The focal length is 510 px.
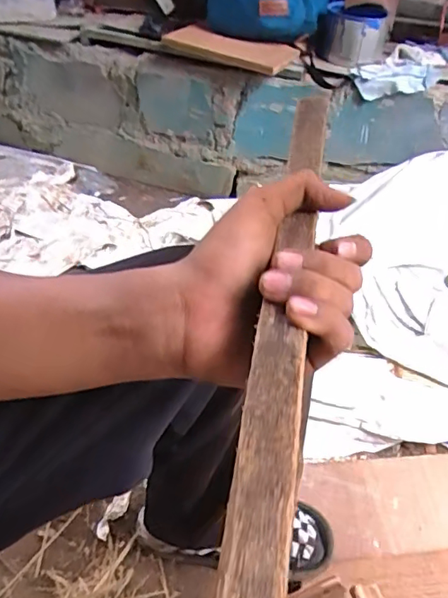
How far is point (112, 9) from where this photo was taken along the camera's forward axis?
1346 millimetres

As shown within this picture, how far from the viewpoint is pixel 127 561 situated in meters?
0.774

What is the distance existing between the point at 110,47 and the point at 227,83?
32.9cm

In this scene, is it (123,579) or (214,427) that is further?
(123,579)

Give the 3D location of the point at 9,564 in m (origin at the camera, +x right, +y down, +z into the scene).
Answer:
(-0.298, 0.368, 0.766)

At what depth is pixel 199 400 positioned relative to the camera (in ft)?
1.288

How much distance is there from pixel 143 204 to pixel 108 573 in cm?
90.2

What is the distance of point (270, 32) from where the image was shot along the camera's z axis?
46.97 inches

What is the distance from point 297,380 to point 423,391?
0.786m

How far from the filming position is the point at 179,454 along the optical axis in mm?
466

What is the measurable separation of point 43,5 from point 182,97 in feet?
1.635

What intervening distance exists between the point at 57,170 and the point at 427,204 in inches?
40.36

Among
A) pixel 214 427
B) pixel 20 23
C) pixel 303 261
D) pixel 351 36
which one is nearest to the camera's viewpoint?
pixel 303 261

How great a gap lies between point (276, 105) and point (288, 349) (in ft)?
3.630

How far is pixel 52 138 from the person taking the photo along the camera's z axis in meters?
1.463

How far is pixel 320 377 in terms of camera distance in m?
0.939

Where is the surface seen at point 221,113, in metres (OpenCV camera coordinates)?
(-0.006, -0.463, 1.238)

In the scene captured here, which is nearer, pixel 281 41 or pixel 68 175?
pixel 281 41

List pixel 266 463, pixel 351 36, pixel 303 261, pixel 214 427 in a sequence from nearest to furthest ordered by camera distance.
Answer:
pixel 266 463 < pixel 303 261 < pixel 214 427 < pixel 351 36

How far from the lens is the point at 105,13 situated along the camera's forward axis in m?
1.353

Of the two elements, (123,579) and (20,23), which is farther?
(20,23)

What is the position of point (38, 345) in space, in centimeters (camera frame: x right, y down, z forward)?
(-9.9, 2.4, 28.4)

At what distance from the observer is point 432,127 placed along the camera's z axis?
1.199 m
